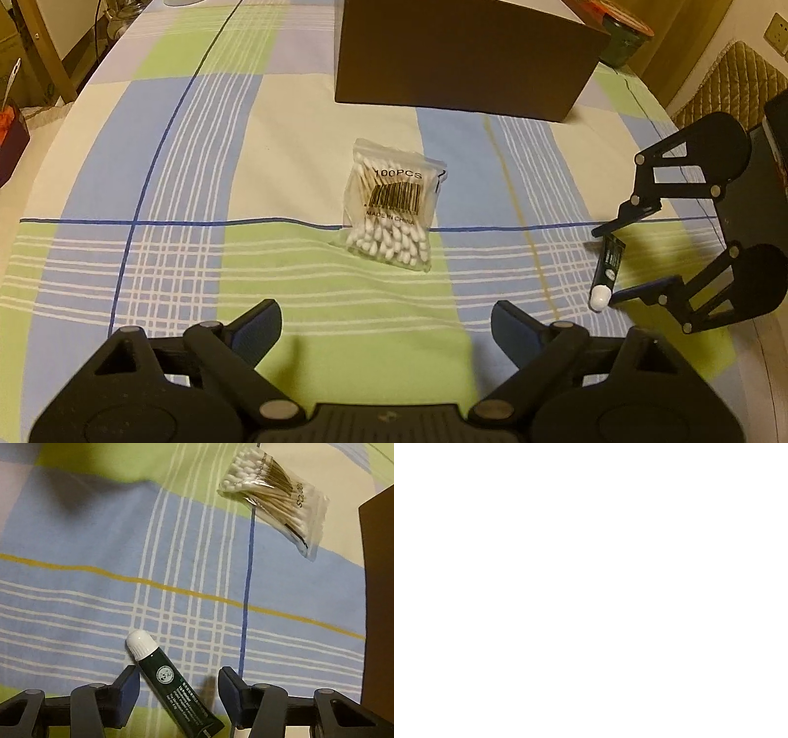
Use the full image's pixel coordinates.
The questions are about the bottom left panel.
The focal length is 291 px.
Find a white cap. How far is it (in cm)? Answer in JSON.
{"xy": [143, 645], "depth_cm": 15.0}
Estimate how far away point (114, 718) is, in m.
0.097
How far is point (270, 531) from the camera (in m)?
0.205
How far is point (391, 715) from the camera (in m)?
0.166
